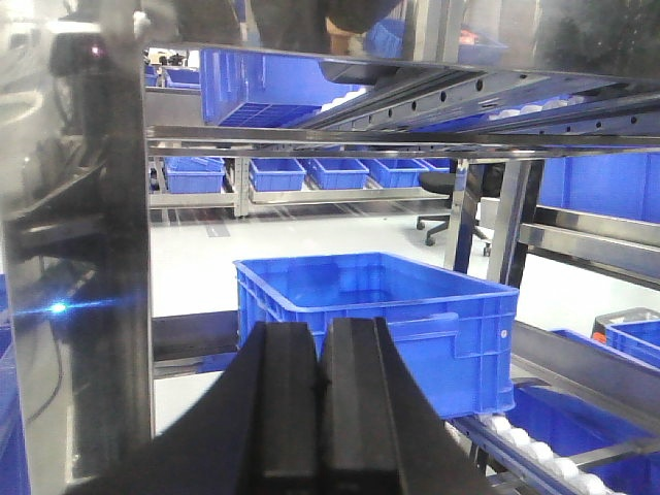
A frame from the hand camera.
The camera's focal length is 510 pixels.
Q: What depth does the camera see the point at 319,428 at?
(1) 1.7 in
(2) 3.3 in
A: 2
Q: Depth estimate for the point at 83,51, please.
(1) 5.2 in
(2) 2.6 in
A: 1
Q: More than 3 in between the camera and the point at 287,357?
(1) Yes
(2) No
A: 1
Q: Could you check if the point at 206,348 is closer to the camera than 96 in?
(1) Yes
(2) No
A: 1
